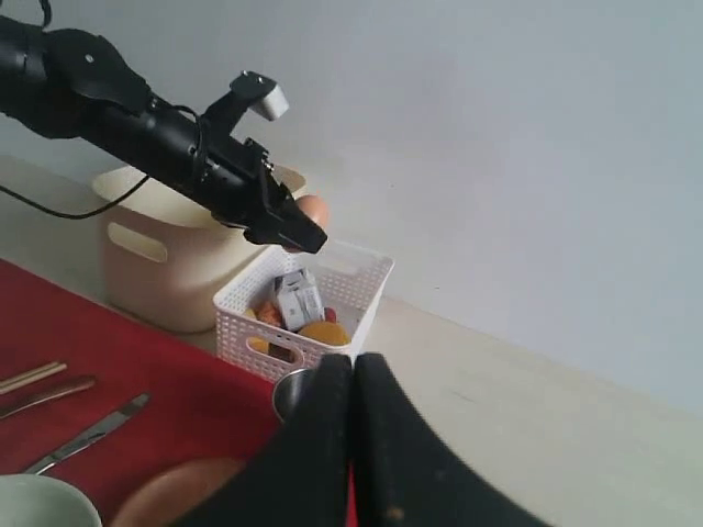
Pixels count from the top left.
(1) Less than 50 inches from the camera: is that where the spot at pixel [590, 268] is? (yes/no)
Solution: yes
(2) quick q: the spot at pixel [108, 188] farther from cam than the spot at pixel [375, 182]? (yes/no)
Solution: no
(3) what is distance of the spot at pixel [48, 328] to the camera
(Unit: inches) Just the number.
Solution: 22.7
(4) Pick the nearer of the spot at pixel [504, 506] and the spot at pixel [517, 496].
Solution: spot at pixel [504, 506]
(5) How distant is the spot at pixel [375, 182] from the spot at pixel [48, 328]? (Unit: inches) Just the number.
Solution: 16.3
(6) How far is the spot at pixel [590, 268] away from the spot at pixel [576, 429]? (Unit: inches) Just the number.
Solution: 7.2
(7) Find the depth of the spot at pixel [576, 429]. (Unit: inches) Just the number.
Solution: 23.5
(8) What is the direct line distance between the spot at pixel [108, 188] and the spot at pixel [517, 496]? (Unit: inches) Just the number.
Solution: 21.0
